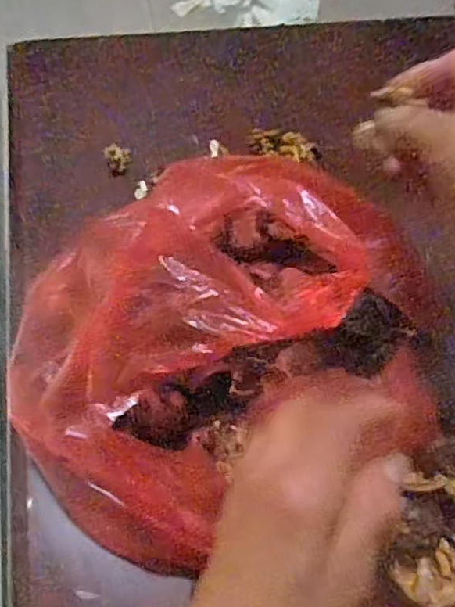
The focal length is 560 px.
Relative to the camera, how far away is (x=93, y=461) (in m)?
0.29

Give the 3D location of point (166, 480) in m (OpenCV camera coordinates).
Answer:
(-0.034, 0.100, 0.300)

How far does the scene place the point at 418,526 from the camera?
0.28 metres

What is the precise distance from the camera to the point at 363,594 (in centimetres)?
19.7

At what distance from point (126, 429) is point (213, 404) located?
0.171ft

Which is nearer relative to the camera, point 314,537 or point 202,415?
point 314,537

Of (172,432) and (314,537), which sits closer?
(314,537)

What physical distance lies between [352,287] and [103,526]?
0.18 m

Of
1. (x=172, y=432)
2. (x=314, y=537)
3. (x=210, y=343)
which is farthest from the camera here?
(x=172, y=432)

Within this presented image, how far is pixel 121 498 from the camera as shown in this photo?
11.27 inches

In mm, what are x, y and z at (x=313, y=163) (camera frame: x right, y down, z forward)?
(65, -101, 457)

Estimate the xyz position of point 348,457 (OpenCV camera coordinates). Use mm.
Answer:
(48, 62, 216)

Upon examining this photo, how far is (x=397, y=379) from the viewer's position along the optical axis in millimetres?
322

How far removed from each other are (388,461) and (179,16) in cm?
153.6

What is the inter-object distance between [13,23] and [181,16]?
444 mm

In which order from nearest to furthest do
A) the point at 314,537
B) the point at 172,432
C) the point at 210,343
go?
1. the point at 314,537
2. the point at 210,343
3. the point at 172,432

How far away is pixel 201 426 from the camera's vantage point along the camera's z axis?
1.032 feet

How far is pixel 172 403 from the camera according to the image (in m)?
0.31

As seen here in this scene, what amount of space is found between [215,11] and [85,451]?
1498 mm

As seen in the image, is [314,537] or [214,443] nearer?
[314,537]

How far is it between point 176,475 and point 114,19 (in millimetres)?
1518

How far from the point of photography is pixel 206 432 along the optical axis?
31.5 centimetres

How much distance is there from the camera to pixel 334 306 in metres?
0.24
